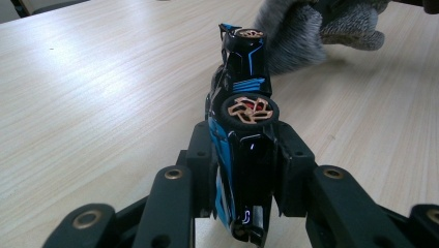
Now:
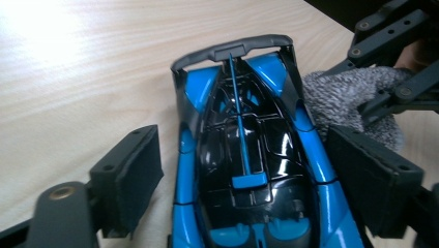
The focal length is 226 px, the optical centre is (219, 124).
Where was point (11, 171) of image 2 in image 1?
[153, 162]
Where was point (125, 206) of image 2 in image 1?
on the gripper
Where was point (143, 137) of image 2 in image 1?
on the gripper
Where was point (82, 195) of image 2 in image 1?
on the gripper
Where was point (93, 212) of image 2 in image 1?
on the gripper
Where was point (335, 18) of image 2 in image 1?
out of view
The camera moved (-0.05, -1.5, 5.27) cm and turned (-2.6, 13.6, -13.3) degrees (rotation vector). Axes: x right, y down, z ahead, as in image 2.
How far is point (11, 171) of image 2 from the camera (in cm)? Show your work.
Same point in image 1: (153, 162)
Lens distortion: small
Without the rotation = (153, 162) rotated by (2.6, -13.6, 13.3) degrees = (83, 131)
Parallax in x = 83 - 11 = 72 px
Pixels from centre = 83 - 219 = -136 px
Depth = (focal length * move right - pixels from centre * move ahead) / parallax = (226 * (-0.05) - (-136) * 5.27) / 72 = (-11.3 - (-716.72)) / 72 = 705.42 / 72 = 9.8 cm
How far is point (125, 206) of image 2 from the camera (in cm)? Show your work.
Same point in image 1: it moves with the camera, so can't triangulate
Estimated depth: about 6.5 cm
